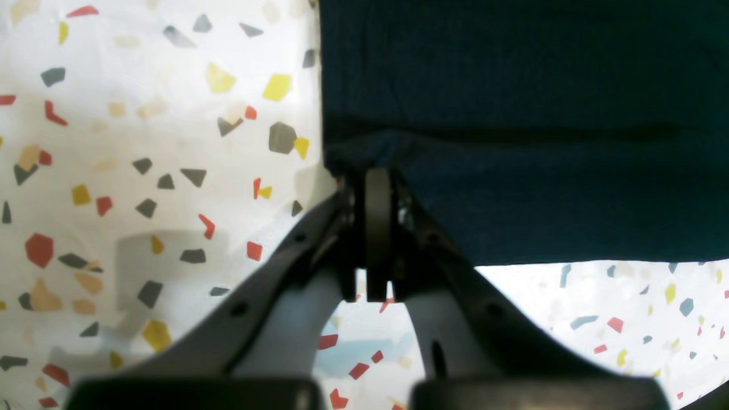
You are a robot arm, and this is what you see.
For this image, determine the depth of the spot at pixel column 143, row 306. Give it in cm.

14.2 centimeters

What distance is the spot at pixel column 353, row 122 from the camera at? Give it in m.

0.144 meters

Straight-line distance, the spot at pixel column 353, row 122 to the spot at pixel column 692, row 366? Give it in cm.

31.2 centimeters

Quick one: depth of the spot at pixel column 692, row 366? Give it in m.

0.230 meters

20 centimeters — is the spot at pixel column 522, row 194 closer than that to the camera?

Yes

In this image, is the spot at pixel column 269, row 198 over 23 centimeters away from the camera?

No

